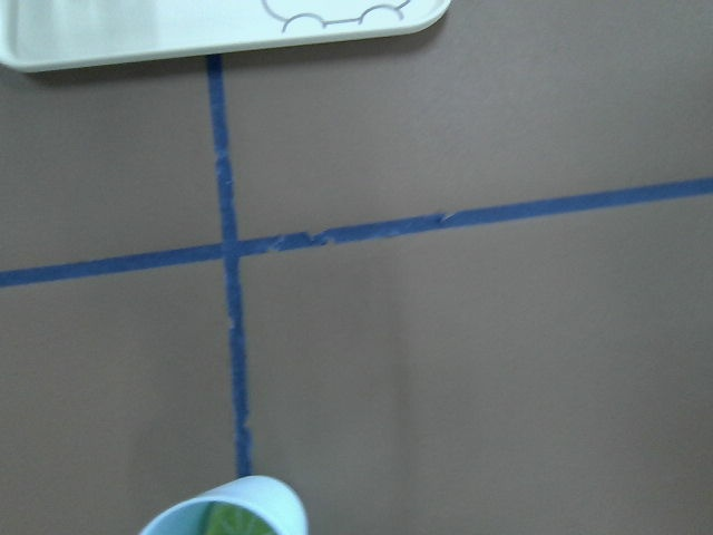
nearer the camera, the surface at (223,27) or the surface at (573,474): surface at (573,474)
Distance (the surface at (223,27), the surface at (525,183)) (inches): 8.6
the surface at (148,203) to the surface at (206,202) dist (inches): 1.4
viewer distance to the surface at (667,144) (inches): 12.3
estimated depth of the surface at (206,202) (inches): 12.6
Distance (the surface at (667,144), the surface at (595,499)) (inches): 8.4
